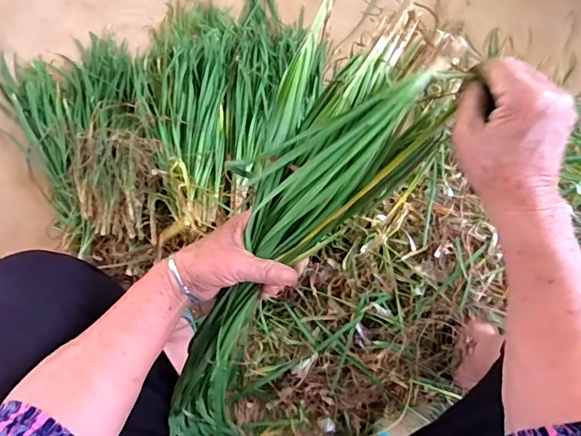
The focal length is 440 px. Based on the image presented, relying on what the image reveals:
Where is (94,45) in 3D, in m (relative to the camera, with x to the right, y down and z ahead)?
(-0.500, -0.442, 1.113)

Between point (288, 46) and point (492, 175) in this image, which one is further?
point (288, 46)

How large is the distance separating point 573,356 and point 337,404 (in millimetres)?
537

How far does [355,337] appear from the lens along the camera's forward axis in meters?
0.787

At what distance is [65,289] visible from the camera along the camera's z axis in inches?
17.50

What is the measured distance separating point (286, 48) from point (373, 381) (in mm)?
723

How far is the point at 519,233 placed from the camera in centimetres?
30.8

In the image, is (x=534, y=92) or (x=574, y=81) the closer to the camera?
(x=534, y=92)

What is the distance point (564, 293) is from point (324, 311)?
0.542 meters

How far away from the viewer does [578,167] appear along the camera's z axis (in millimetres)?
905

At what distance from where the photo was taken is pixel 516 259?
31.2cm

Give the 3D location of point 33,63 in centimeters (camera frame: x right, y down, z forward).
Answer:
(-63.9, -38.4, 108.6)

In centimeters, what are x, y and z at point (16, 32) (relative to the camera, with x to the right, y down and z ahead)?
(-70.6, -47.9, 112.8)

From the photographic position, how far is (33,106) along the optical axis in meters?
1.016

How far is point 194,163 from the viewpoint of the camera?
80.0cm

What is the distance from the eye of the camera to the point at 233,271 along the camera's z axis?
0.397m

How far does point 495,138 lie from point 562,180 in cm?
70.4

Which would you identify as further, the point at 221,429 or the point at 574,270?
the point at 221,429

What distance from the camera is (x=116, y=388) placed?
380 mm

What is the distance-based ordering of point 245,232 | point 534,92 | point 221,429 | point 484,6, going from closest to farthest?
point 534,92, point 245,232, point 221,429, point 484,6

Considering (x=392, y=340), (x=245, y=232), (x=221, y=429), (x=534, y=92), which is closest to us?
(x=534, y=92)

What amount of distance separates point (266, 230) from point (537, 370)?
0.240m

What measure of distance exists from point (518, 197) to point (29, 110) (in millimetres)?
1069
